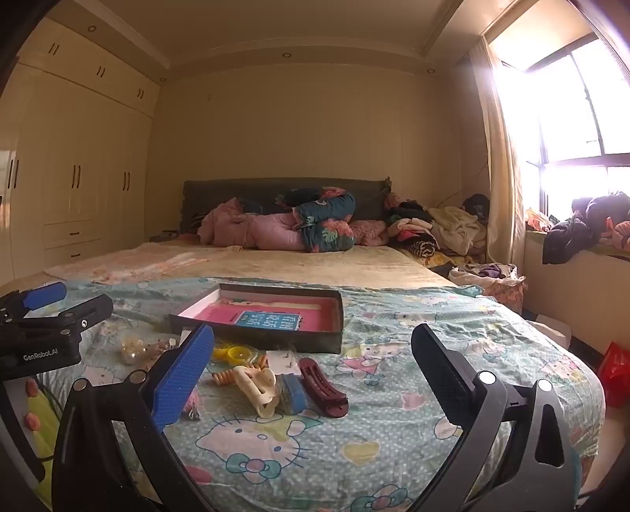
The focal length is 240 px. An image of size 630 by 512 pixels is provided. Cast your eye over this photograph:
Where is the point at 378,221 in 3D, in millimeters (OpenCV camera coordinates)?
(572, -317, 2022)

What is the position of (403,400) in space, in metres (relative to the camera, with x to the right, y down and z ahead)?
(0.110, 0.171, 0.240)

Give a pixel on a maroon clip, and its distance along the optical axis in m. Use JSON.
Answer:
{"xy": [325, 388], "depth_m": 0.266}

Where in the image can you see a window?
[570,138]

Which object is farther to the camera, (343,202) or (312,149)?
(312,149)

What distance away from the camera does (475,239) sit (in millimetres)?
1608

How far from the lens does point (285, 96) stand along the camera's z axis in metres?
2.305

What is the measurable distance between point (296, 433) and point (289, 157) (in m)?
2.555

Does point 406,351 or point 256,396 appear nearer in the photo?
point 256,396

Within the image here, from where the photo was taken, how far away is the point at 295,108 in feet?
7.633

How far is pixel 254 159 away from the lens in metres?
2.426

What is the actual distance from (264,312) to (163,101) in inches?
137.51

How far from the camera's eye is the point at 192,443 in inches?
6.50

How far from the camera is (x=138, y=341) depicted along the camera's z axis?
0.287m

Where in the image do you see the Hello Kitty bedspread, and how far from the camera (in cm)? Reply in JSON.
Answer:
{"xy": [394, 413], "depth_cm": 22.2}

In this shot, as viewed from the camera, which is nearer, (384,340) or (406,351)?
(406,351)

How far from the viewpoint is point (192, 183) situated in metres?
2.325

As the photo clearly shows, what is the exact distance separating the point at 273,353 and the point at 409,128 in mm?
2799

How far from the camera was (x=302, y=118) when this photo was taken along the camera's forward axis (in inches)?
92.33

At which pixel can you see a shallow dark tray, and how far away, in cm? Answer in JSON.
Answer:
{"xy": [275, 334], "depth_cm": 34.8}

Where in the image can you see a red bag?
[614,374]

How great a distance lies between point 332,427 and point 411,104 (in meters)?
3.067
